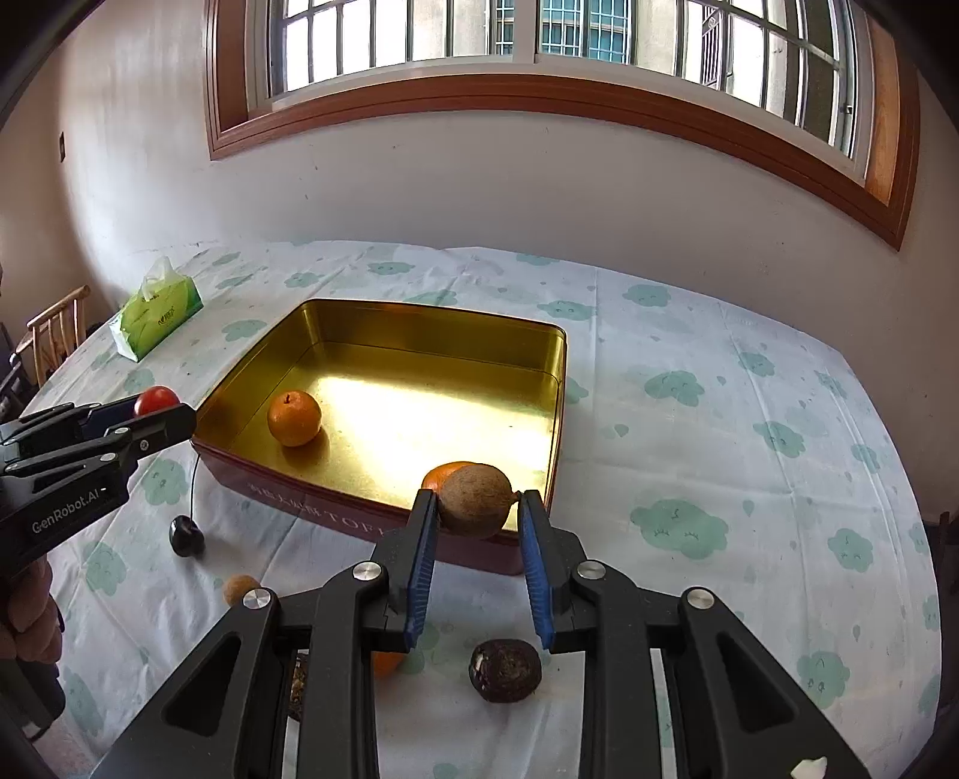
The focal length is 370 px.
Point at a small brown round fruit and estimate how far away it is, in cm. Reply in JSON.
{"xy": [478, 496], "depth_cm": 11.0}
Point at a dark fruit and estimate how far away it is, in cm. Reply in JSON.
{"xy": [504, 666], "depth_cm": 13.4}
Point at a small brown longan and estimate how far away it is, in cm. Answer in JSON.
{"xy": [238, 585], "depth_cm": 15.0}
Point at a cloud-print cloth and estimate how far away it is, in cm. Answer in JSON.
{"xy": [727, 455], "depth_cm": 24.6}
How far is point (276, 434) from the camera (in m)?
0.230
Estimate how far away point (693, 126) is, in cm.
36.3
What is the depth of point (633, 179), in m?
0.465
